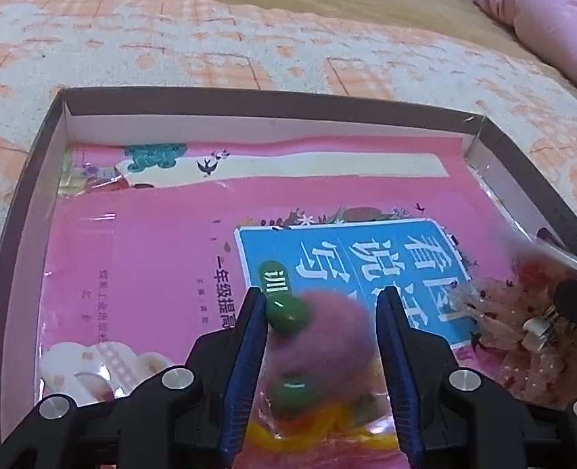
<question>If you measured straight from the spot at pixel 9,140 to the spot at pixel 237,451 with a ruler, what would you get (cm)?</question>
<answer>23.7 centimetres</answer>
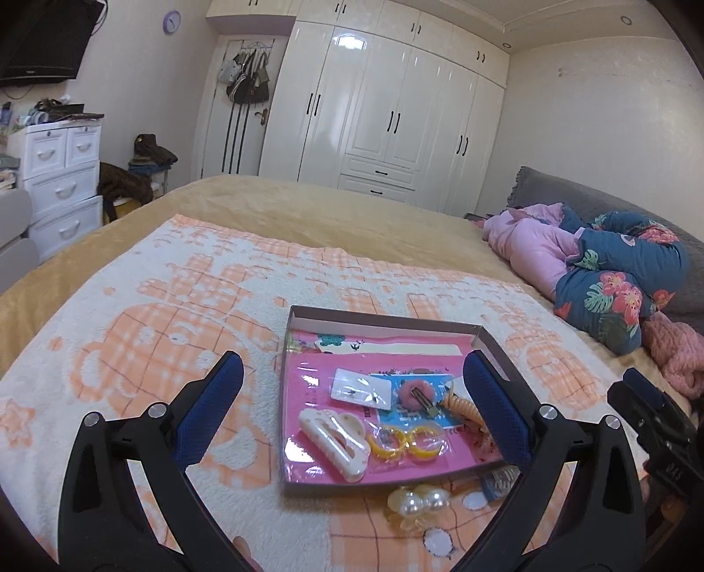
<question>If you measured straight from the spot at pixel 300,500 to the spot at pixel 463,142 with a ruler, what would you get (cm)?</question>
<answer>307.4 centimetres</answer>
